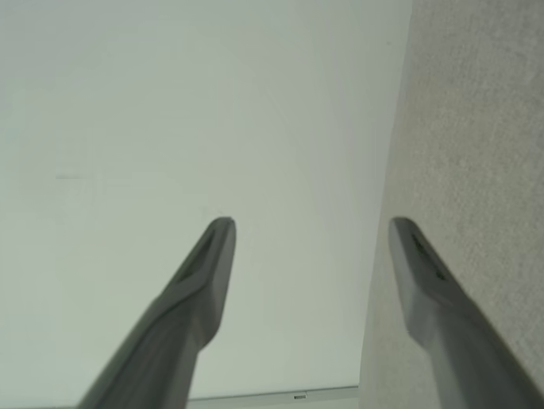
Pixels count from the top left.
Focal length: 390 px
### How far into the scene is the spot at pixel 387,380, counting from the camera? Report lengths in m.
The depth is 0.420 meters.

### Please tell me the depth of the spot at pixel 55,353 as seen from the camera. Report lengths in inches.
I'd estimate 40.0 inches.

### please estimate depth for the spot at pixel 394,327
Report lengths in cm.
The depth is 38.5 centimeters.

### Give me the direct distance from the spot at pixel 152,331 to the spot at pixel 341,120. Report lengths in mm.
Around 595 millimeters, point to point.

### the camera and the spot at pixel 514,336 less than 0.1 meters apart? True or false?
False.

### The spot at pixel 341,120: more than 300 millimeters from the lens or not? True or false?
True.

